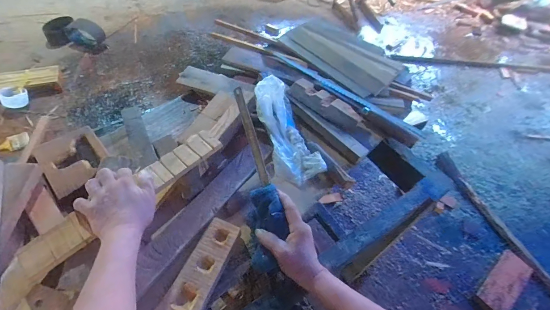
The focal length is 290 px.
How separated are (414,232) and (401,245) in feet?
0.363

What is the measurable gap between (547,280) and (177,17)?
274.7 centimetres

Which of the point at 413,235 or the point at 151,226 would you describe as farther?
the point at 413,235

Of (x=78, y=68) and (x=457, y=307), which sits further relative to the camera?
(x=78, y=68)

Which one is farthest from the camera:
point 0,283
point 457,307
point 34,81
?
point 34,81

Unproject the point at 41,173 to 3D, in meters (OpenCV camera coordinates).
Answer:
(-0.418, 0.033, 0.499)

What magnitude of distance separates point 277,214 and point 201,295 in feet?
0.519

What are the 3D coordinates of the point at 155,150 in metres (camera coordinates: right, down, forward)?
(-0.241, -0.009, 0.569)

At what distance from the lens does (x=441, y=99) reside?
2.027 metres

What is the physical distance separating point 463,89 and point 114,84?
2.292 metres

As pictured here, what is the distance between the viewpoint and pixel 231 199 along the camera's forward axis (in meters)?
0.511

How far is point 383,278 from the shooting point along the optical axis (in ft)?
3.819

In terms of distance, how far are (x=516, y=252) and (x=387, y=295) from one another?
0.642 meters

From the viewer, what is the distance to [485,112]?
2.059 metres

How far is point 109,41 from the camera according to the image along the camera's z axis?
2.043 metres

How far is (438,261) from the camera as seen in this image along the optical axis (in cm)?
124.1

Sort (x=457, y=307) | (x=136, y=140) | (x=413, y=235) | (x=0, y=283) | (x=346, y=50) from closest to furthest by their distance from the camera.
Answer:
1. (x=0, y=283)
2. (x=136, y=140)
3. (x=346, y=50)
4. (x=457, y=307)
5. (x=413, y=235)

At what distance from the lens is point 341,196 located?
1.369 m

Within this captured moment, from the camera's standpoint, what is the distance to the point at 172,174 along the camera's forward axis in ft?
1.547

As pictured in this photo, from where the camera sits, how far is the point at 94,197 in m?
0.412

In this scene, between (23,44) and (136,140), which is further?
(23,44)

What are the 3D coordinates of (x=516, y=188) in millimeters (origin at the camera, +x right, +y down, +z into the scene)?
(1347, 187, 1640)

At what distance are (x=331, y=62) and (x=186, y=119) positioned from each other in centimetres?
42.6
